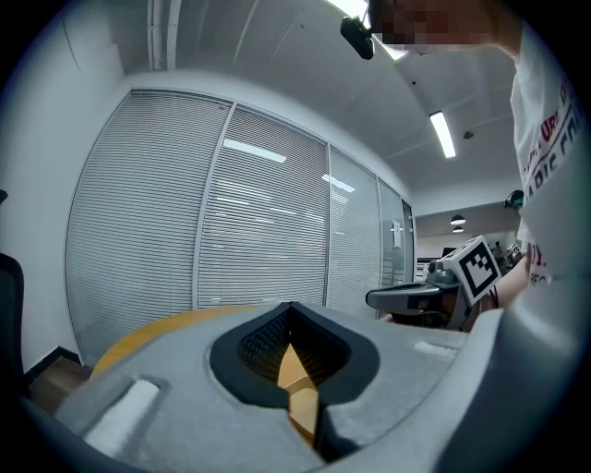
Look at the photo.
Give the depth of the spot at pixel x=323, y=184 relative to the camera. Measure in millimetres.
Looks like 1389 mm.
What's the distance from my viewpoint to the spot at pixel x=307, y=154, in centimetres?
131.6 cm, roughly.
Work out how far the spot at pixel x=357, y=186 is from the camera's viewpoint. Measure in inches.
67.5 in from the camera.
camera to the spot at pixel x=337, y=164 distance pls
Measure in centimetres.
The depth is 155.1 cm.
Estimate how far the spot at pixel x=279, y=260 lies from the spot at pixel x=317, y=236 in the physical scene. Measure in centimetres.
It comes to 42.9 cm.
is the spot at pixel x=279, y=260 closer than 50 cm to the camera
no
